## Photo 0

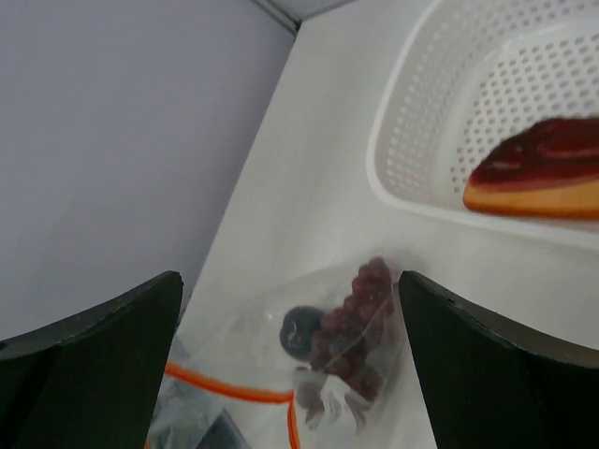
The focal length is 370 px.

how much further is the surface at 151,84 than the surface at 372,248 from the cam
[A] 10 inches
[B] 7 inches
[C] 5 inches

A

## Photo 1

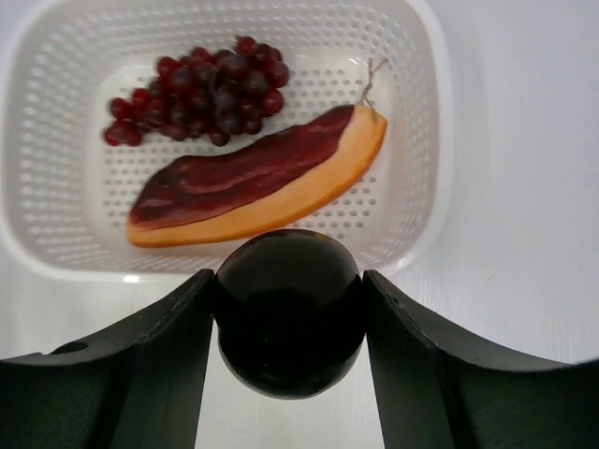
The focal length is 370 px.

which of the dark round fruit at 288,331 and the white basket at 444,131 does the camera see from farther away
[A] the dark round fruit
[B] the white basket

B

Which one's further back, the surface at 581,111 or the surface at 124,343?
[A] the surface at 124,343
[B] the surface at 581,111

B

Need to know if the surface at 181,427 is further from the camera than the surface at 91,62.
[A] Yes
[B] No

B

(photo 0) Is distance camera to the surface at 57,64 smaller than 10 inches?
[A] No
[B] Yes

A

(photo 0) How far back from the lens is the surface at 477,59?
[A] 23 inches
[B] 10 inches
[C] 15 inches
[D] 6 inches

C

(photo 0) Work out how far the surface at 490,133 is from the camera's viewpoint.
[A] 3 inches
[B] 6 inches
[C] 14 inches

C

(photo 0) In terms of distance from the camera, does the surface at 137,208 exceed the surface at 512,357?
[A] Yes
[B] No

A

